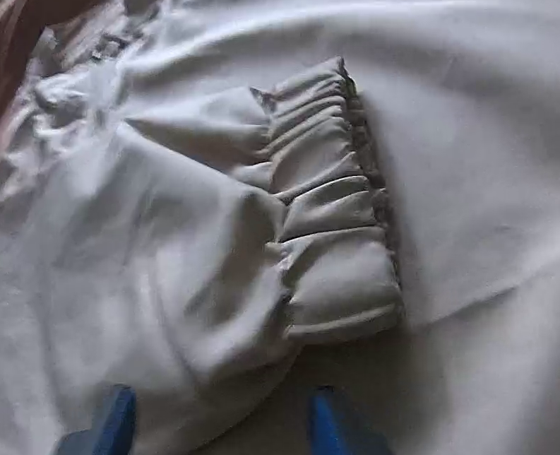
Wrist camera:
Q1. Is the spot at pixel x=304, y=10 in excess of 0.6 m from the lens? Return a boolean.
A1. False

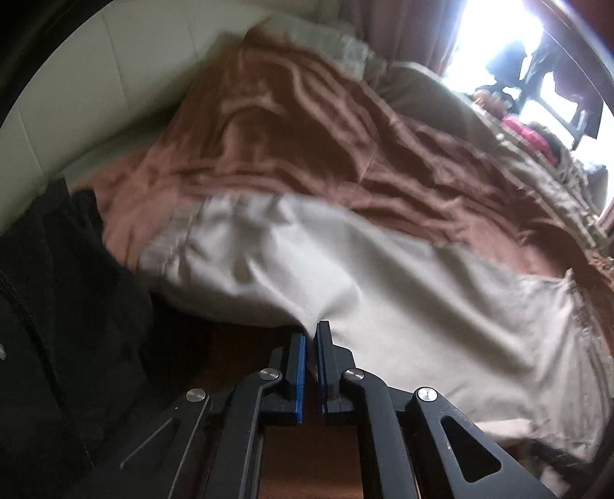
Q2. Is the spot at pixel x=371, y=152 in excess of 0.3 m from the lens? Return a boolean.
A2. True

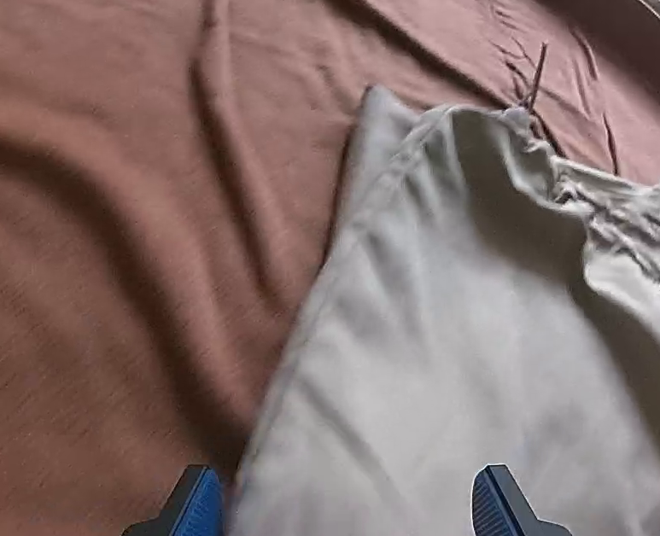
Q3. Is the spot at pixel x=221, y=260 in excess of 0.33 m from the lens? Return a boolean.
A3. False

